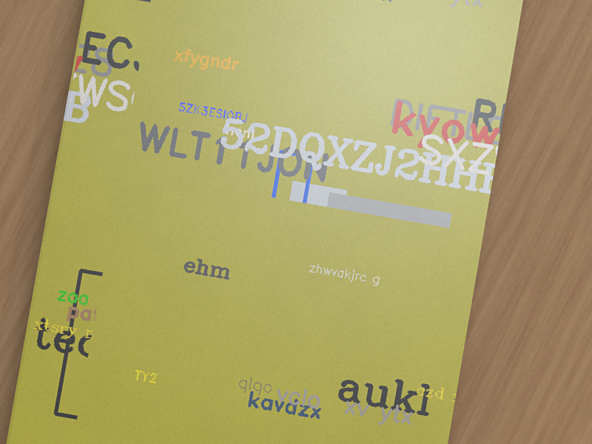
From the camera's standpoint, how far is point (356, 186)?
657mm

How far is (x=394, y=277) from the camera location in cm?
65.6

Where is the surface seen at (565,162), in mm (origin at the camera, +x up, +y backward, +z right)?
(23, -678, 106)

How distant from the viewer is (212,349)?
0.655 metres

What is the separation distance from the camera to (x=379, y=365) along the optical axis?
0.655 metres

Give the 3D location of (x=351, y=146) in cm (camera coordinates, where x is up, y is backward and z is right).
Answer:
(2.9, -65.7, 2.1)

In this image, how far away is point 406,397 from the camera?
655mm

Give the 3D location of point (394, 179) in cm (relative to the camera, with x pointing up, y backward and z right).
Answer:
(1.6, -65.7, 3.7)

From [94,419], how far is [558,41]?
232mm

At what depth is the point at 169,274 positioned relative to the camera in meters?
0.656

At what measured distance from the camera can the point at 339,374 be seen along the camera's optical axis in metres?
0.655

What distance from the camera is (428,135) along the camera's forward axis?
657 millimetres

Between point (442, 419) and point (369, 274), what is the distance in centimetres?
6.1

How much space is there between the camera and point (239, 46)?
65.8 centimetres

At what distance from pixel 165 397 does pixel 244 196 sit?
82 millimetres

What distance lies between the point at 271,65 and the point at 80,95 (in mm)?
74

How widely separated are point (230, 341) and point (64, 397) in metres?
0.066

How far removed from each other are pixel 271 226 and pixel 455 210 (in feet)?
0.229
